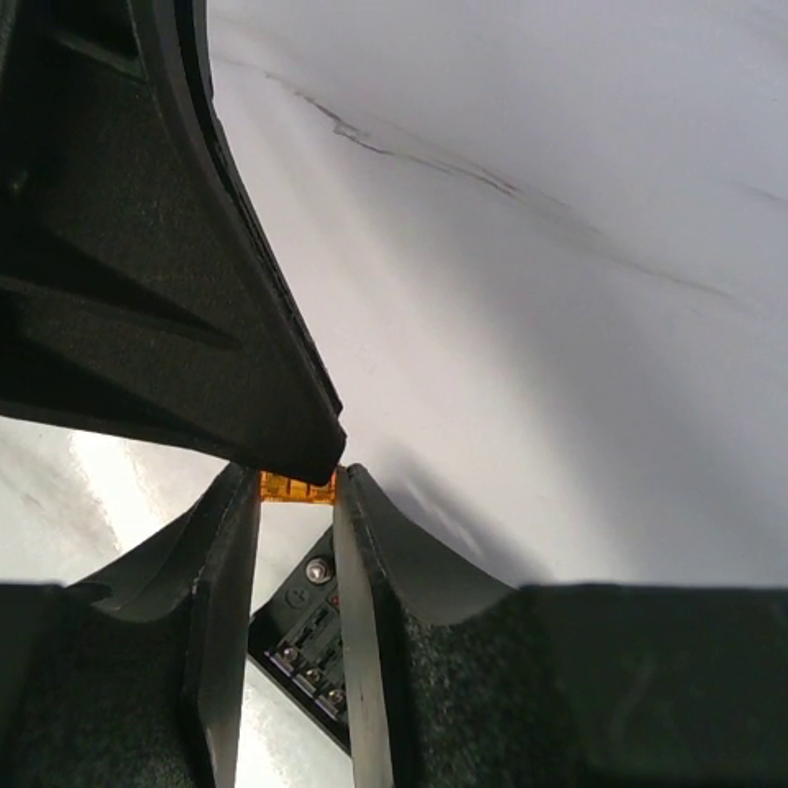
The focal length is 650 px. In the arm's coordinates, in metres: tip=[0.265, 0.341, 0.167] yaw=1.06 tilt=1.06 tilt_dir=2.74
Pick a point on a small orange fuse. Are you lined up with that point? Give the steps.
Small orange fuse: pixel (276, 488)
Spot straight below the gripper: (283, 476)
Gap right in the image ~ 0.001 m
Gap up in the image ~ -0.003 m
Image right, in the arm's axes = (cos(yaw), sin(yaw)) = (cos(1.06), sin(1.06)) = (0.489, 0.872)
Image up, in the arm's axes = (-sin(yaw), cos(yaw)) = (-0.872, 0.489)
Move = gap right * image right + gap up * image up = 0.001 * (0.489, 0.872) + (-0.003) * (-0.872, 0.489) = (0.003, -0.001) m
Goal = tip + move = (0.265, 0.341) + (0.003, -0.001) = (0.268, 0.340) m
Length of the move = sqrt(0.003**2 + (-0.001)**2) = 0.003 m
Lined up (within 0.02 m)? 0.003 < 0.02, so yes
